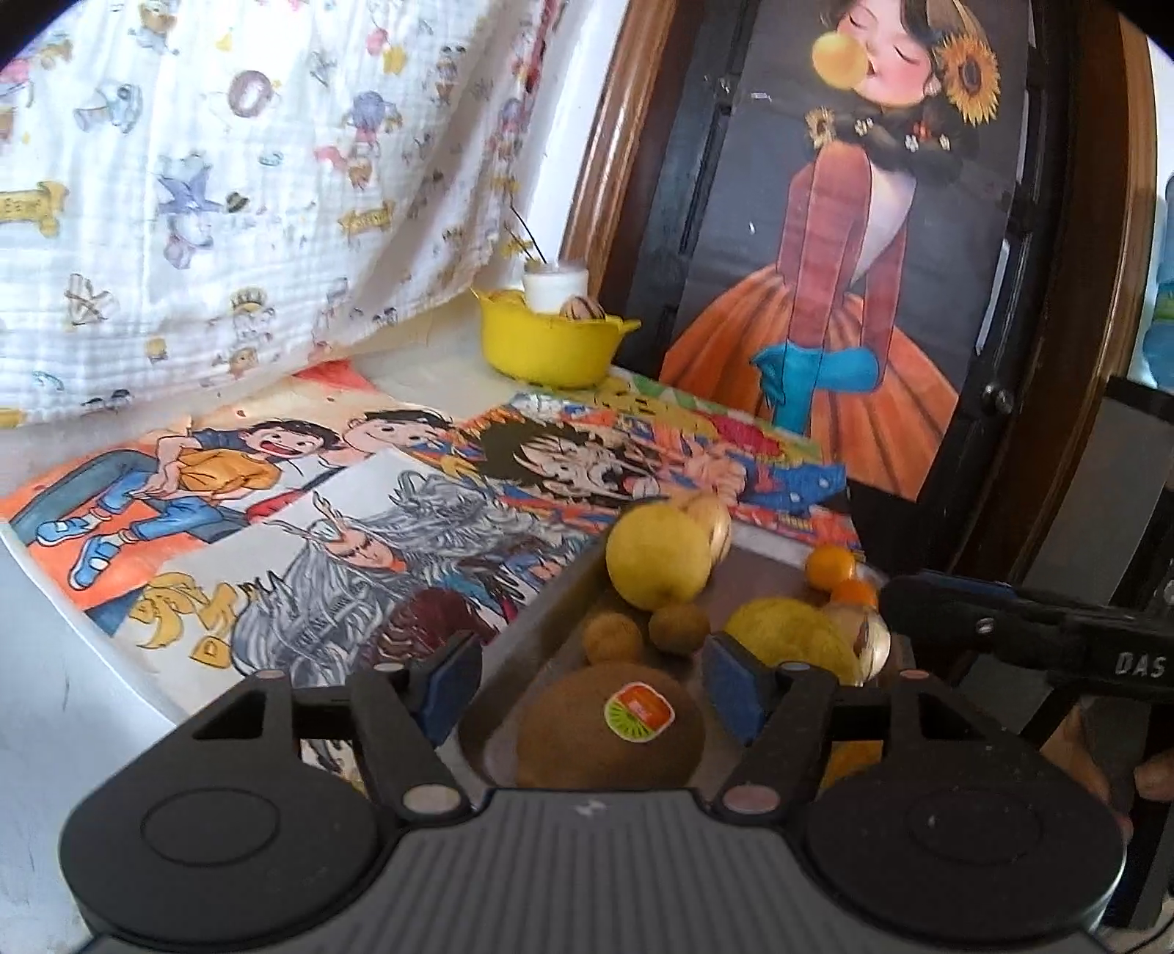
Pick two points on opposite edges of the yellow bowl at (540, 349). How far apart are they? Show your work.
Real size ~ 16.6 cm
Edge pixels: (482, 327), (612, 358)
Size in pixels = sqrt((612 - 482)**2 + (358 - 327)**2) = 134 px
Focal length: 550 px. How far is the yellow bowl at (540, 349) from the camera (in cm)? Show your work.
Depth = focal length * real size / size in pixels = 550 * 16.6 / 134 = 68.1 cm
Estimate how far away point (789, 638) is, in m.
0.210
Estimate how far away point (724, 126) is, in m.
0.809
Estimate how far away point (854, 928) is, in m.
0.037
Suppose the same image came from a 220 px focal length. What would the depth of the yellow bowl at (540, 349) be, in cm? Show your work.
Depth = focal length * real size / size in pixels = 220 * 16.6 / 134 = 27.3 cm
